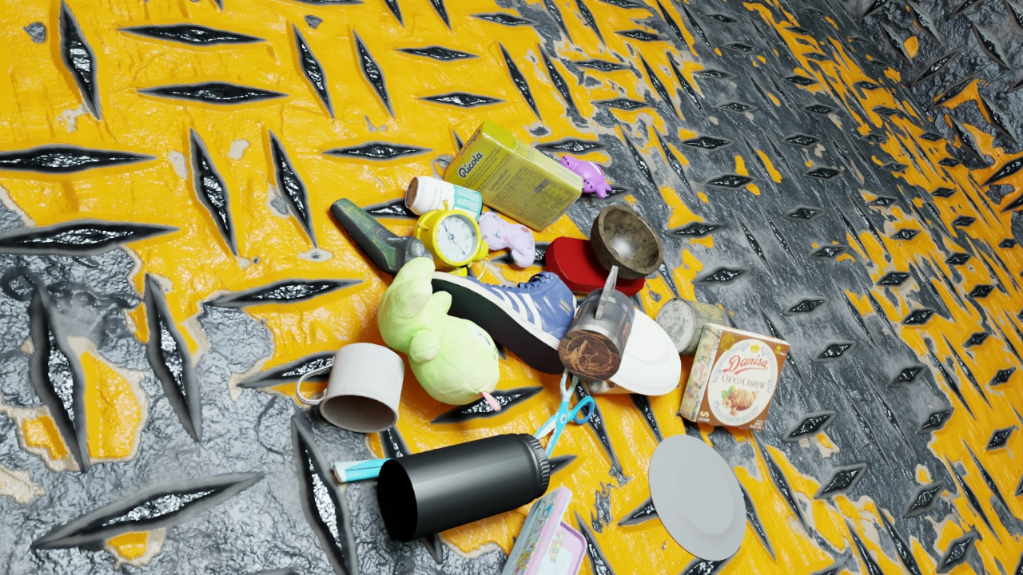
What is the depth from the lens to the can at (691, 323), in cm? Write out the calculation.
Edge pixels: (675, 347), (723, 310)
Actual span across the view: about 9.5 cm
Apparent span = sqrt((723 - 675)^2 + (347 - 310)^2) = 61 px
Focal length: about 730 px
Depth = focal length * actual span / apparent span = 730 * 9.5 / 61 = 113.7 cm
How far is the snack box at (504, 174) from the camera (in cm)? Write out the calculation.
Edge pixels: (462, 145), (566, 210)
Actual span across the view: about 18.0 cm
Apparent span = sqrt((566 - 462)^2 + (210 - 145)^2) = 123 px
Depth = focal length * actual span / apparent span = 730 * 18.0 / 123 = 106.8 cm
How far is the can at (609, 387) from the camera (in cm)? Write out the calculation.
Edge pixels: (589, 391), (634, 391)
Actual span across the view: about 6.3 cm
Apparent span = 634 - 589 = 45 px
Depth = focal length * actual span / apparent span = 730 * 6.3 / 45 = 102.2 cm
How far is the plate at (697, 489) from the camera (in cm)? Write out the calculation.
Edge pixels: (672, 435), (725, 559)
Actual span across the view: about 19.0 cm
Apparent span = sqrt((725 - 672)^2 + (559 - 435)^2) = 135 px
Depth = focal length * actual span / apparent span = 730 * 19.0 / 135 = 102.7 cm
